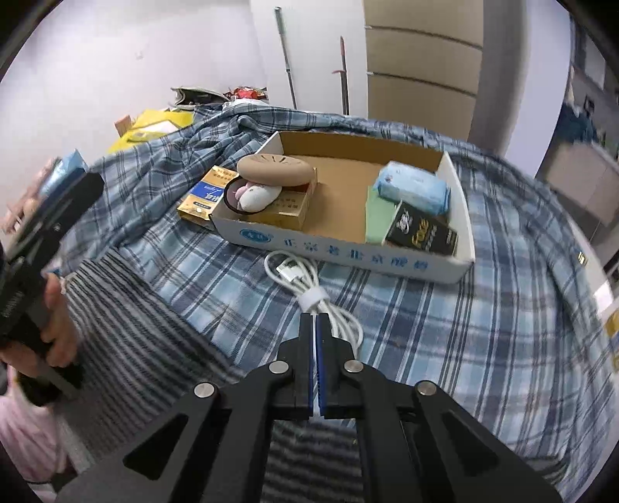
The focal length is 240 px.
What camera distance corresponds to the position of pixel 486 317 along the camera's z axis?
6.68 inches

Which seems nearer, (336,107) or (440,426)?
(440,426)

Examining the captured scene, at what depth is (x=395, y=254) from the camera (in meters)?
0.179

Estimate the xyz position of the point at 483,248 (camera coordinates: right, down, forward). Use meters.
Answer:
(0.194, -0.011, 0.213)

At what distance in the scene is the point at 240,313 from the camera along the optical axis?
0.194 m

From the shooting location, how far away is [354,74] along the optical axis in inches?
43.47

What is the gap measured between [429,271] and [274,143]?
10.21 inches

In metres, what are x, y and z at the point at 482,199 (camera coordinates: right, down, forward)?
(0.239, -0.081, 0.256)

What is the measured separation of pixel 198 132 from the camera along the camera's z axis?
391mm

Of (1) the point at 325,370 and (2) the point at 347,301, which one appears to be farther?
(2) the point at 347,301

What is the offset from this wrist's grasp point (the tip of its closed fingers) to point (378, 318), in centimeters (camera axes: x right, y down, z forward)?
(5.7, 1.3, 5.6)

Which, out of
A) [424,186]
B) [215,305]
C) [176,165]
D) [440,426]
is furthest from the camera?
[176,165]

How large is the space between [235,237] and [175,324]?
0.340 ft

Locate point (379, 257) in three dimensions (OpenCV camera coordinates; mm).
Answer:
(58, -1, 189)

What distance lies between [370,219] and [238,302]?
0.494 ft

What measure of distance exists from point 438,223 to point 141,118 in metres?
0.658

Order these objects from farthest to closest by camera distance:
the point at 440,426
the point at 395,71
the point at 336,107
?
the point at 336,107, the point at 395,71, the point at 440,426

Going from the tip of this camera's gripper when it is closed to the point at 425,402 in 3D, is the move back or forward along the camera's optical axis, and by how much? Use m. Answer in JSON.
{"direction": "back", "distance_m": 0.073}

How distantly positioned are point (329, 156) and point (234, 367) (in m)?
0.294

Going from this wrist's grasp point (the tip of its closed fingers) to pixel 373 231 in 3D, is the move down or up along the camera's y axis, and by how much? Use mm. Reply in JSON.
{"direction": "up", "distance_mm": 62}

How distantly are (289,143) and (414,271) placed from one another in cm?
25.2

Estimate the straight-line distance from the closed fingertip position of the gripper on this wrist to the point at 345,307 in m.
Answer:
0.072

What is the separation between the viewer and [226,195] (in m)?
0.226

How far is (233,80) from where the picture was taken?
8.069 ft

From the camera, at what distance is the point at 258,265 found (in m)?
0.222

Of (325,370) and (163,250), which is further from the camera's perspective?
(163,250)

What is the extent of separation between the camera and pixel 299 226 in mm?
239
